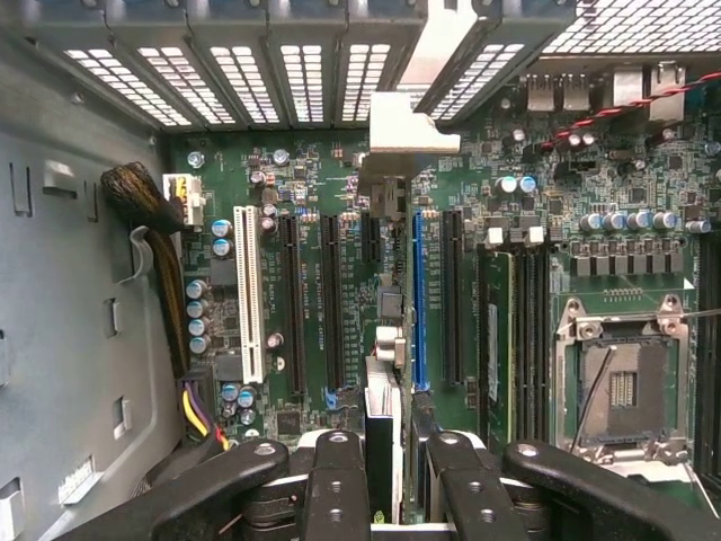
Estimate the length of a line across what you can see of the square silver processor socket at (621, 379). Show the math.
Physical span ≈ 7.9 cm
Edges: (621, 312), (621, 454)
Apparent span = 454 − 312 = 142 px
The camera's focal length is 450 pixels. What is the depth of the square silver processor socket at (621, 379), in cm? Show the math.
Distance from the camera = focal length × physical span ÷ apparent span = 450 × 7.9 ÷ 142 = 25.0 cm
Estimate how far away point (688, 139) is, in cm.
23.5
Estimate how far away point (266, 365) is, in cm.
22.4
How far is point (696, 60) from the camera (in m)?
0.202
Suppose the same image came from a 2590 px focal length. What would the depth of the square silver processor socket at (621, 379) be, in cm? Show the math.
Distance from the camera = focal length × physical span ÷ apparent span = 2590 × 7.9 ÷ 142 = 144.1 cm
